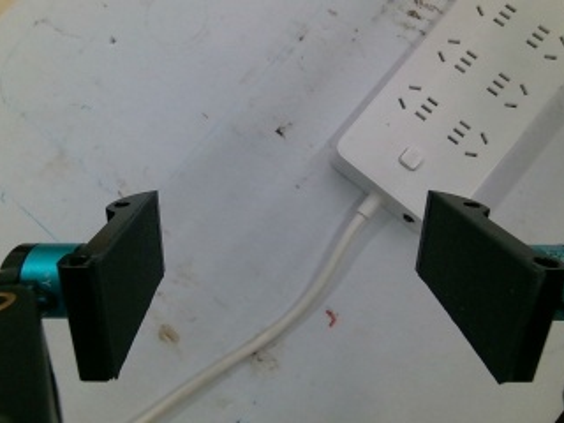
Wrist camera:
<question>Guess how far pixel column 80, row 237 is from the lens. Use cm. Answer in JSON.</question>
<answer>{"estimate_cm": 27.2}</answer>
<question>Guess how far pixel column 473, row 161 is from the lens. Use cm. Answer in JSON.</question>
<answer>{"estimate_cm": 24.7}</answer>
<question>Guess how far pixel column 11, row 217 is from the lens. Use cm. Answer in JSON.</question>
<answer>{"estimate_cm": 27.5}</answer>
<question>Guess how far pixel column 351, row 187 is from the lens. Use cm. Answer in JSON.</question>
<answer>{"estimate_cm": 27.5}</answer>
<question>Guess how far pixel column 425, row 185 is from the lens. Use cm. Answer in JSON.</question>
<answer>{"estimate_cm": 24.5}</answer>
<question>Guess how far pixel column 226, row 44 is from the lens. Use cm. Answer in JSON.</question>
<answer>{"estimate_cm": 29.2}</answer>
